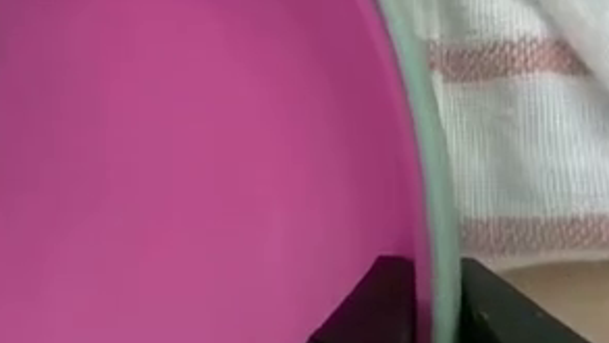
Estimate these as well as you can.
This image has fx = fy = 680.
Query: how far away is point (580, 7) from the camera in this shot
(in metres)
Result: That's 0.117 m.
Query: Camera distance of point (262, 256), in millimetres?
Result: It's 136 mm away.
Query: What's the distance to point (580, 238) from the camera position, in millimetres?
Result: The depth is 118 mm.
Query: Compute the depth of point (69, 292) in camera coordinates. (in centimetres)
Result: Maybe 16.5 cm.
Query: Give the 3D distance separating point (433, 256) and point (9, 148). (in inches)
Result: roughly 5.1 in
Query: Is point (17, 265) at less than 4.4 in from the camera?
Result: no
